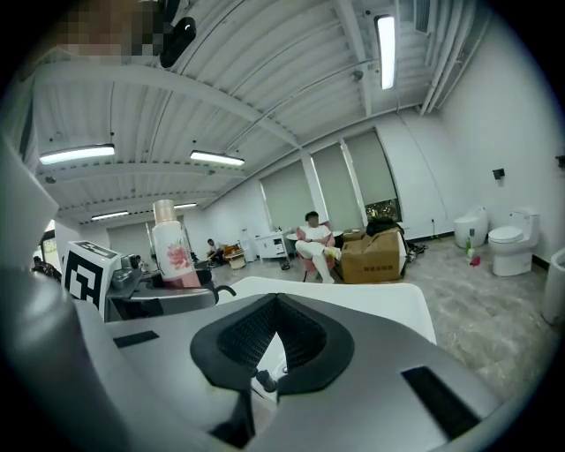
Operator: Tell me how far into the scene the tub @ <371, 304> sits, measured from the camera. [m]
Robot: I'd say 0.67 m.
Operator: Less than 6 m between the lens and the spot at pixel <327, 161>? True or false?
Robot: True.
Operator: Compute the depth of the spot at pixel <292, 214> in camera coordinates. [m]
Robot: 3.56 m or so.
Operator: Nearer to camera: the spot at pixel <298, 177>, or the spot at pixel <380, 258>?
Robot: It's the spot at pixel <380, 258>.
Operator: Looking at this photo, what's the depth of the spot at pixel <376, 146>? [m]
Robot: Approximately 2.26 m.
